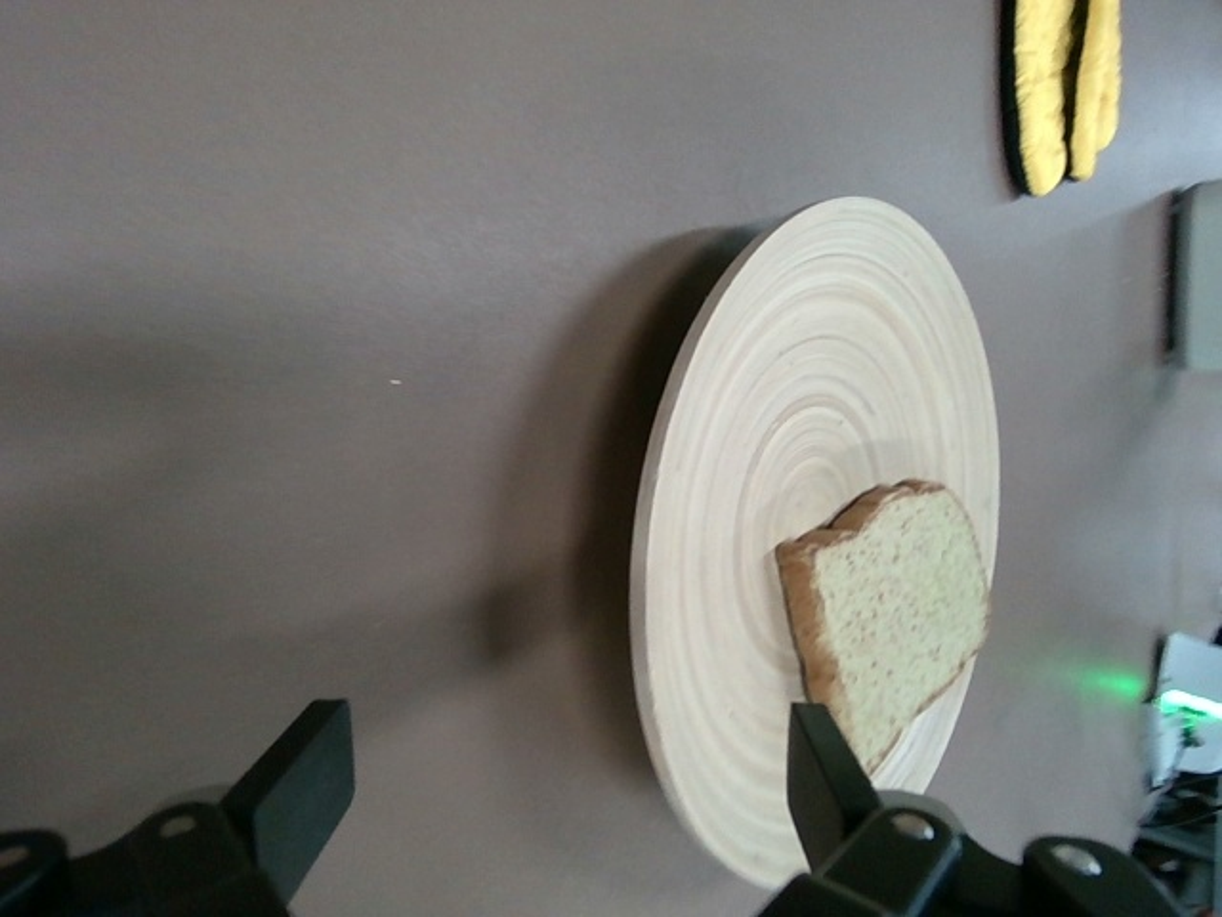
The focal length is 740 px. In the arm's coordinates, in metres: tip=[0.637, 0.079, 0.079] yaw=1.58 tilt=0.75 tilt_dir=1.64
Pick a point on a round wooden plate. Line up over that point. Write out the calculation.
Round wooden plate: pixel (829, 377)
Where the gripper would land: (404, 667)
Offset right in the image ≈ 0.214 m
Offset up in the image ≈ 0.094 m
Image right, in the arm's axes = (cos(yaw), sin(yaw)) = (cos(1.58), sin(1.58)) = (-0.009, 1.000)
Image up, in the arm's axes = (-sin(yaw), cos(yaw)) = (-1.000, -0.009)
Move = offset right × image right + offset up × image up = 0.214 × (-0.009, 1.000) + 0.094 × (-1.000, -0.009) = (-0.096, 0.213) m
Target = tip + move = (0.637, 0.079) + (-0.096, 0.213) = (0.541, 0.292) m
Length of the move = √((-0.096)² + 0.213²) = 0.234 m
Already lined up (within 0.02 m)? 0.234 ≥ 0.02, so no
